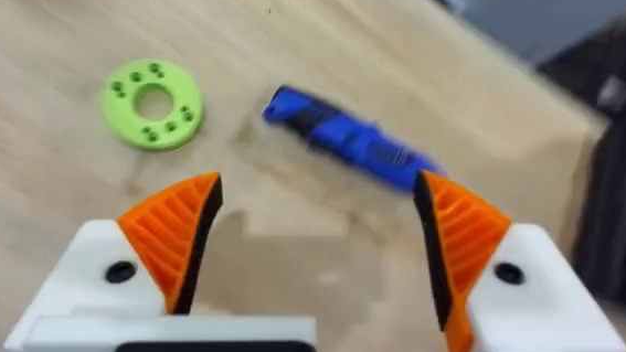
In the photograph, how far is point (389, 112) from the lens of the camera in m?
0.47

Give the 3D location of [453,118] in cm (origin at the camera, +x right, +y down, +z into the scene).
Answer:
(17.1, -7.0, 49.1)

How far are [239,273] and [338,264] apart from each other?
102 millimetres

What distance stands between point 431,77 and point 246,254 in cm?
30.3

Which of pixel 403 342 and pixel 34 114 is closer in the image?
pixel 34 114

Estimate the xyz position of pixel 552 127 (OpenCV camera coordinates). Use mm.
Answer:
(315, -64, 531)

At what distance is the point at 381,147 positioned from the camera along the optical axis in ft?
1.35

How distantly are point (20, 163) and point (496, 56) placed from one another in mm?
549

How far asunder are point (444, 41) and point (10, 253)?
513 mm

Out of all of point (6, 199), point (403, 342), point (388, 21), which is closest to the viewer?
point (6, 199)

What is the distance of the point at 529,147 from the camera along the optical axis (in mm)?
514

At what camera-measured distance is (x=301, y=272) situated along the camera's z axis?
1.351 ft

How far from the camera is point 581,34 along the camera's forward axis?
4.101 ft

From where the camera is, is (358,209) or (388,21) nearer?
(358,209)

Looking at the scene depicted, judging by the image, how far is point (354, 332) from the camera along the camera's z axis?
41.6cm

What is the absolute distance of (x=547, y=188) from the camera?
51.0cm

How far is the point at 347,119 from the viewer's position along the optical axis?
0.41 meters

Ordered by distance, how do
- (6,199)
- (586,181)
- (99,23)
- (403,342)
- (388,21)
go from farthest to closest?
1. (586,181)
2. (388,21)
3. (403,342)
4. (99,23)
5. (6,199)

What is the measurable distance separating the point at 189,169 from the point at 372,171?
18.4 cm

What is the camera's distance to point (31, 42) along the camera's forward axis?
37.2 centimetres

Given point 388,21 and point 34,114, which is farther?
point 388,21

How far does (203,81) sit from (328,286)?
0.811 ft

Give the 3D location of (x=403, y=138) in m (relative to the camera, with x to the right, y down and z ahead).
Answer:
(0.105, -0.044, 0.467)
